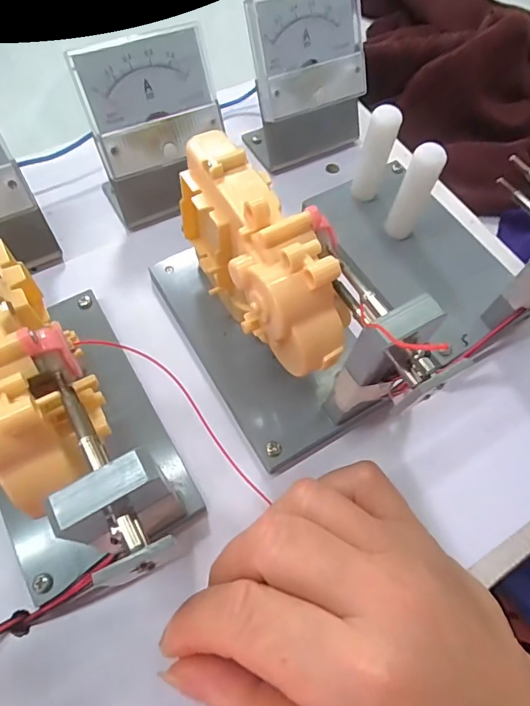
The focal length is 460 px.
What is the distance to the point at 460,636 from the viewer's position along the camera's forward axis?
14.1cm

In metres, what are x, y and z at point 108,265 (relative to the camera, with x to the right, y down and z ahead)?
(-0.084, -0.047, 0.246)

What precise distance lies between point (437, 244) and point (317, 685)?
21.3 cm

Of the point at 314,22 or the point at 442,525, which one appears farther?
the point at 314,22

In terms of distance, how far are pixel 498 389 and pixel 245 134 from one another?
214mm

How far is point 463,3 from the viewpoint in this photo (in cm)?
41.5

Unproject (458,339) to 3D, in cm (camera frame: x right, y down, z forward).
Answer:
(9.5, -0.7, 22.4)

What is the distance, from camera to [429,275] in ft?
0.79

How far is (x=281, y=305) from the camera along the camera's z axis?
15.3 cm

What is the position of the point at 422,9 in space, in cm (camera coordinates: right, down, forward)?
(14.6, -31.9, 42.6)

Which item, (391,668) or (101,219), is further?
(101,219)

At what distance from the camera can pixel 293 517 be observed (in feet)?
0.50

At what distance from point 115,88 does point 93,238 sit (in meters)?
0.07

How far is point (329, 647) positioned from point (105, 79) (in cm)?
24.3

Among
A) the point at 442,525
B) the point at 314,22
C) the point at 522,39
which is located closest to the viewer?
the point at 442,525

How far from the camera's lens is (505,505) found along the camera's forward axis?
0.656 feet

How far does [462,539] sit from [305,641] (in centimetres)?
9.6

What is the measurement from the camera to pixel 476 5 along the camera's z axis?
16.31 inches

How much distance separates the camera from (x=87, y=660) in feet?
0.55

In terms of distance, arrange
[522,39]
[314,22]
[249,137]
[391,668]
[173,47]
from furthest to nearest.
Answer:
[522,39] > [249,137] > [314,22] > [173,47] > [391,668]

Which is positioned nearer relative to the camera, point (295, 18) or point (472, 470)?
point (472, 470)

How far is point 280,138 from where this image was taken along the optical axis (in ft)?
0.90

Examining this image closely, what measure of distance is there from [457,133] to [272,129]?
0.19 metres
